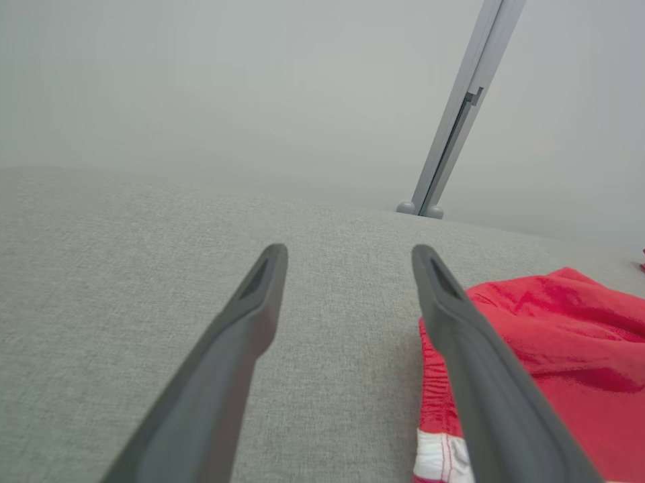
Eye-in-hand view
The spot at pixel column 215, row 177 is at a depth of 28.1 inches.
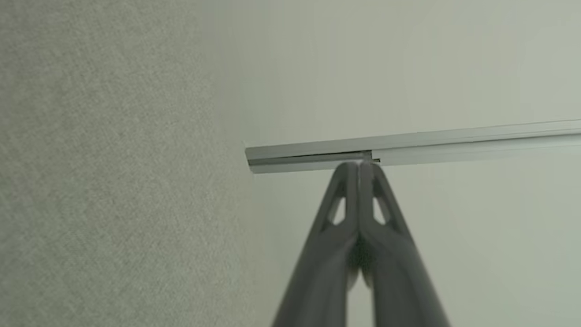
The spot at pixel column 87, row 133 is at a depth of 8.8 inches.
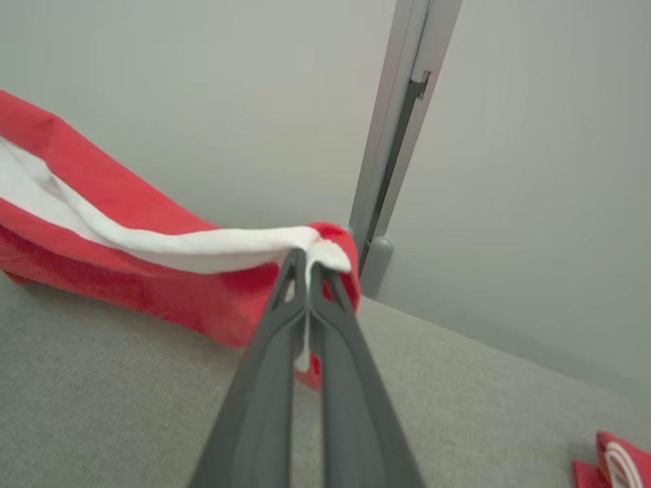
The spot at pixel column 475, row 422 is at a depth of 9.7 inches.
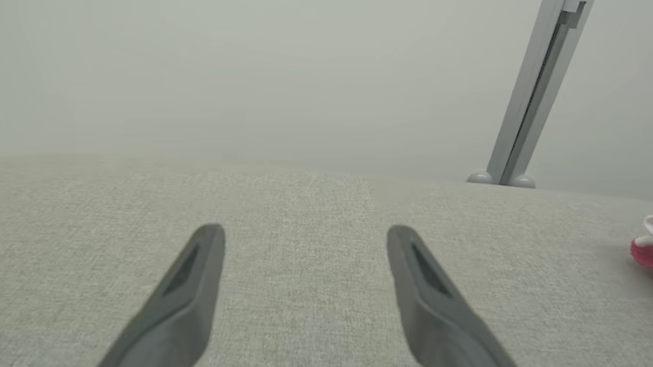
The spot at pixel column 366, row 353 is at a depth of 8.1 inches.
